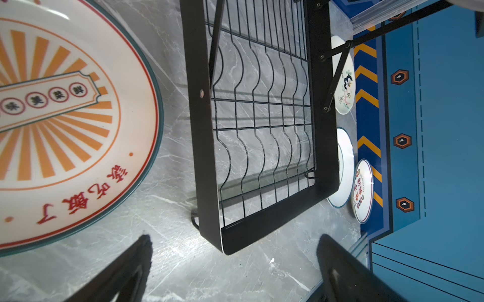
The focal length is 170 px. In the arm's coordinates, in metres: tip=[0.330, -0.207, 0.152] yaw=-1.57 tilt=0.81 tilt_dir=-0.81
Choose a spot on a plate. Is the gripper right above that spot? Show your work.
Plate: at (81, 110)
Going straight down, the gripper lands at: (163, 199)
Gap right in the picture ≈ -0.076 m
Gap up in the picture ≈ 0.086 m
Picture right, in the arm's axes = (cos(yaw), sin(yaw)) = (cos(-1.57), sin(-1.57)) = (0.001, -1.000)
Picture up, in the arm's axes = (-sin(yaw), cos(yaw)) = (1.000, 0.001)
Move = gap right × picture right + gap up × picture up = -0.076 × (0.001, -1.000) + 0.086 × (1.000, 0.001) = (0.086, 0.076) m
Goal = tip + move = (0.330, -0.207) + (0.086, 0.076) = (0.416, -0.131) m
Length of the move = √(0.086² + 0.076²) = 0.115 m
Lined up (within 0.02 m)? 0.115 ≥ 0.02, so no
